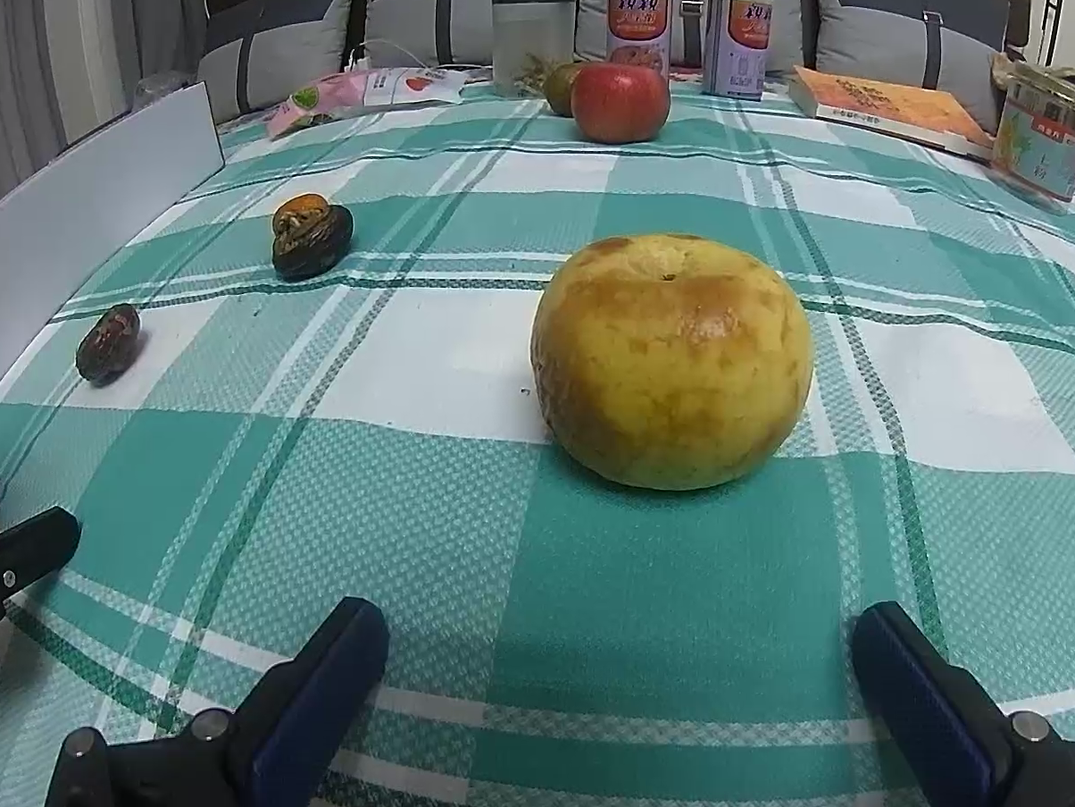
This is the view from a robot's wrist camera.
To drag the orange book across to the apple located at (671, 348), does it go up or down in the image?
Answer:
down
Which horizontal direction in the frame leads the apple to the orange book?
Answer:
right
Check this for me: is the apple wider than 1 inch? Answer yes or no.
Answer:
yes
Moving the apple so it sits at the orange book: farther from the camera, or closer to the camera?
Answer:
farther
